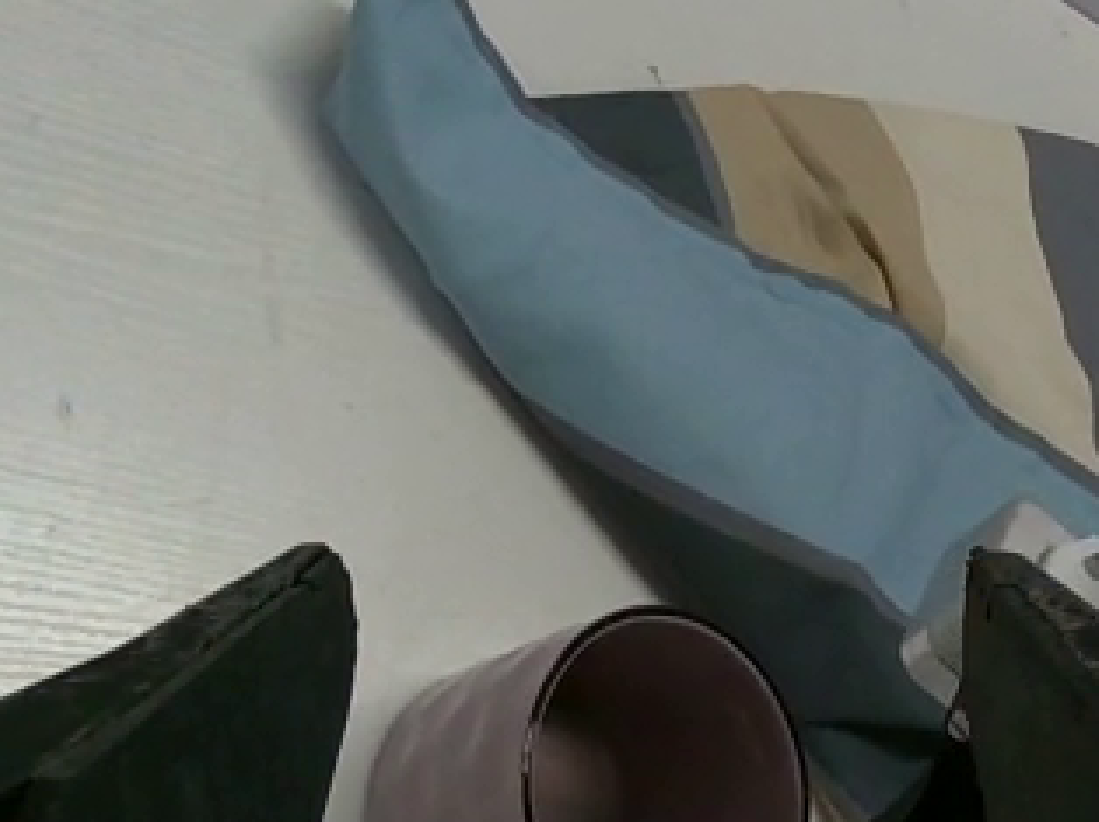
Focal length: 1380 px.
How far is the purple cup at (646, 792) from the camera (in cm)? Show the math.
Actual size ≈ 11.8 cm
Edge pixels: (369, 792), (806, 792)
Size in the image = 806 - 369 = 437 px
Distance from the camera = focal length · actual size / size in the image = 1380 · 11.8 / 437 = 37.3 cm
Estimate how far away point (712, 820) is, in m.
0.380
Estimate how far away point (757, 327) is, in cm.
48.2
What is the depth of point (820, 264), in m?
0.536
